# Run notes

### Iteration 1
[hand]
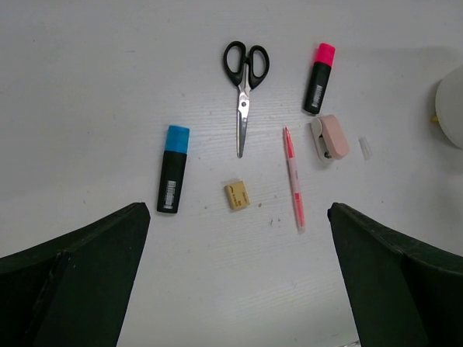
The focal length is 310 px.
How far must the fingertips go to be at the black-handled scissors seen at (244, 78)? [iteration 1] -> 29.8 centimeters.

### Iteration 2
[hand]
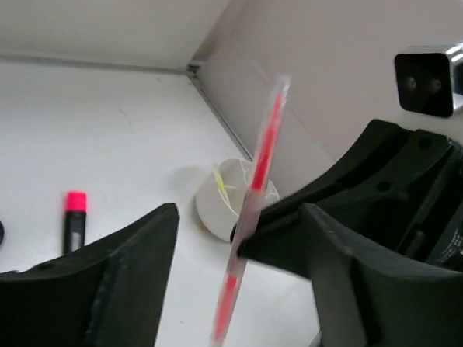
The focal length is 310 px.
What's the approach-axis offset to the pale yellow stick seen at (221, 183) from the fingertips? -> Around 23.6 centimeters to go.
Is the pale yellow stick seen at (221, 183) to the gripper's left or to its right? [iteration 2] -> Easy: left.

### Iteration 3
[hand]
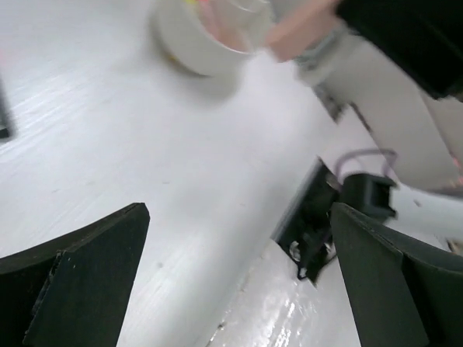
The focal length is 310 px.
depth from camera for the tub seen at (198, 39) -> 36.7 centimeters from the camera.
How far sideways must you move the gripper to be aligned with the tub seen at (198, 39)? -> Something like 5.7 centimeters left.

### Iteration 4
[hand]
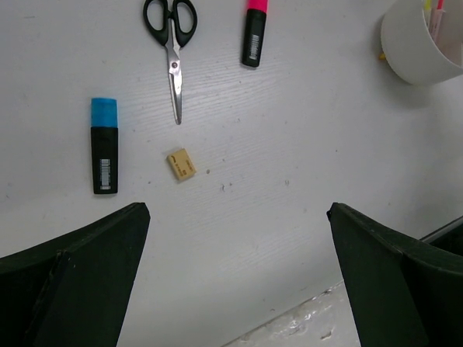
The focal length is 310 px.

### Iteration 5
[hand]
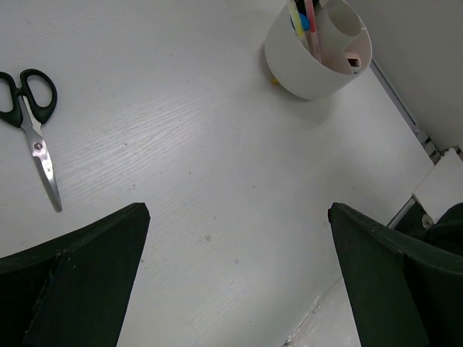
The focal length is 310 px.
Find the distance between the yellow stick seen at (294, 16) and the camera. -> 39.6 centimeters or so.
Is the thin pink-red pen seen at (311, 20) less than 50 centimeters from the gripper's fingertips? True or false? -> True
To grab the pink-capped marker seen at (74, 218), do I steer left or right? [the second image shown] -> Left.
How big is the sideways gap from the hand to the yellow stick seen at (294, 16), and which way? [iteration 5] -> Best guess: 6.4 centimeters right.
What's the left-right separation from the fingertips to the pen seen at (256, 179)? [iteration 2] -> 0.9 centimeters right or so.
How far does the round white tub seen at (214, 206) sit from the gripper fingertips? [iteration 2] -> Looks like 38.8 centimeters.
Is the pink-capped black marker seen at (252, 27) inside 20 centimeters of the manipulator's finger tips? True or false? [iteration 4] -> False
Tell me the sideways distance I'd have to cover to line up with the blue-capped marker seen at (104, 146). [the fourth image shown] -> About 15.1 centimeters left.
